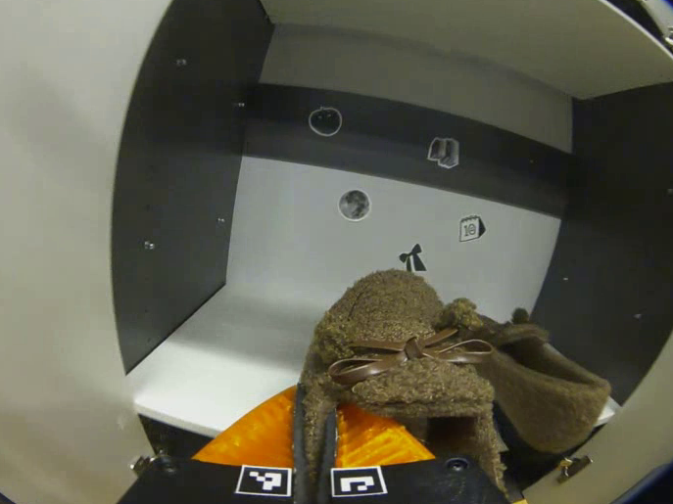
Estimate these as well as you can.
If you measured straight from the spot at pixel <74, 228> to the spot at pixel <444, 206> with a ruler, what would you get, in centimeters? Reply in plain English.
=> From the spot at pixel <74, 228> to the spot at pixel <444, 206> it is 42.0 cm.
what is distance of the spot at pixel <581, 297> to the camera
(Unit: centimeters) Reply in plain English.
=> The distance from the camera to the spot at pixel <581, 297> comes out to 33.3 cm.
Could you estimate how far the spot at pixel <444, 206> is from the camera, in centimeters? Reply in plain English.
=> The spot at pixel <444, 206> is at a depth of 42.0 cm.
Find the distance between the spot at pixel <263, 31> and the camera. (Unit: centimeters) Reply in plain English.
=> In this image, the depth of the spot at pixel <263, 31> is roughly 29.2 cm.
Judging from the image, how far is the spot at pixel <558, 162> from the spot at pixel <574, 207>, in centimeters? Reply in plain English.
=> In the real scene, the spot at pixel <558, 162> and the spot at pixel <574, 207> are separated by 8.4 cm, point to point.
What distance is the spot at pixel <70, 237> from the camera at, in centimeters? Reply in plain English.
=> Looking through the camera, the spot at pixel <70, 237> is about 10.9 cm away.
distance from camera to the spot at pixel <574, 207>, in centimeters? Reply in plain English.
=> From the lens, the spot at pixel <574, 207> is about 37.9 cm away.
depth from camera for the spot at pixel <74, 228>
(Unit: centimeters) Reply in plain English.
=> The distance from the camera to the spot at pixel <74, 228> is 11.2 cm.
